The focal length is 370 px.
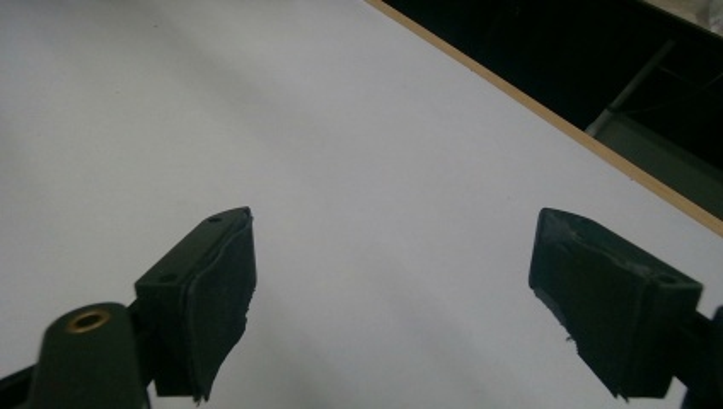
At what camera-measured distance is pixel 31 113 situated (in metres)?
0.188

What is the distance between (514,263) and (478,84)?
9.82 inches

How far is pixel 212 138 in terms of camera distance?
0.706 feet

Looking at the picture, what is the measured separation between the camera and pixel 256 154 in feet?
0.713

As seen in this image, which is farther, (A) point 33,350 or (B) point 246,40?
(B) point 246,40

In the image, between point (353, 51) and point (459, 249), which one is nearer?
point (459, 249)

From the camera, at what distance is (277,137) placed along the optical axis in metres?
0.234

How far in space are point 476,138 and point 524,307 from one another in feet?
0.528

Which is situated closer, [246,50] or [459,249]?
[459,249]

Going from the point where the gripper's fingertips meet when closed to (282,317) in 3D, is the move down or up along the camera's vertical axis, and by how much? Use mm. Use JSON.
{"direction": "down", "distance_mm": 40}

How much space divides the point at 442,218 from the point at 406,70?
20.3 centimetres

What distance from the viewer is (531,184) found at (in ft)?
0.940

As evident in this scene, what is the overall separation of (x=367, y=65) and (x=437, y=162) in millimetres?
140

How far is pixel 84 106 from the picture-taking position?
0.663ft

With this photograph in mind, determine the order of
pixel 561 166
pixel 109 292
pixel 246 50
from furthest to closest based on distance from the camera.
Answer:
pixel 561 166 → pixel 246 50 → pixel 109 292

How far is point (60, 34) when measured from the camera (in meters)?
0.242

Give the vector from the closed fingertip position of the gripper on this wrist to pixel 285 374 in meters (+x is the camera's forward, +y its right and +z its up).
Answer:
(0.026, -0.037, -0.057)

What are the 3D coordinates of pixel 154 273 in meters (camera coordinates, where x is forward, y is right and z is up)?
(0.064, -0.036, -0.012)

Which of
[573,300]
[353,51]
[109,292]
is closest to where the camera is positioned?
[573,300]

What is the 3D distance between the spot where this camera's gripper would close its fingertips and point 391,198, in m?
0.115

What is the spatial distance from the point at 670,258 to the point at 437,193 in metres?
0.187

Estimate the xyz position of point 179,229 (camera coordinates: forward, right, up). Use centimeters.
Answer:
(16.7, -8.2, -1.1)

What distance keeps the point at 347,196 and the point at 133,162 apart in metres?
0.112

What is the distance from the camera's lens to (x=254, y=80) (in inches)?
10.74

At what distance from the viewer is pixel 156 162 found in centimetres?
19.0

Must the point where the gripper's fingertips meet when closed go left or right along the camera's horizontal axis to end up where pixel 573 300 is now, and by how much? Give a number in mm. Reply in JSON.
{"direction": "right", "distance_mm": 38}

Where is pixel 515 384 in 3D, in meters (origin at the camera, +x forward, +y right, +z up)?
(0.164, 0.069, -0.080)
